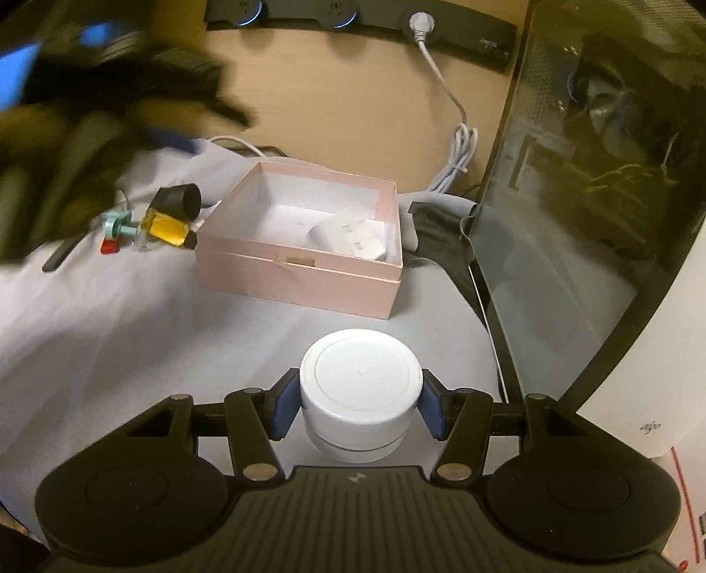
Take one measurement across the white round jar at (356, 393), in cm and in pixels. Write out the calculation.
Real size ≈ 4.3 cm
Opposite edges: (299, 374), (413, 413)
Apparent size = sqrt((413 - 299)^2 + (413 - 374)^2) = 120 px
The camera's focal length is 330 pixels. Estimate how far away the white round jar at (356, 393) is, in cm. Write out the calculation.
Depth = focal length * real size / apparent size = 330 * 4.3 / 120 = 11.8 cm
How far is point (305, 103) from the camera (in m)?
0.461
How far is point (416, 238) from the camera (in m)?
0.460
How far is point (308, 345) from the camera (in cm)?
28.8
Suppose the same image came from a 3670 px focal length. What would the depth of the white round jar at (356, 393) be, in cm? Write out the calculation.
Depth = focal length * real size / apparent size = 3670 * 4.3 / 120 = 131.5 cm
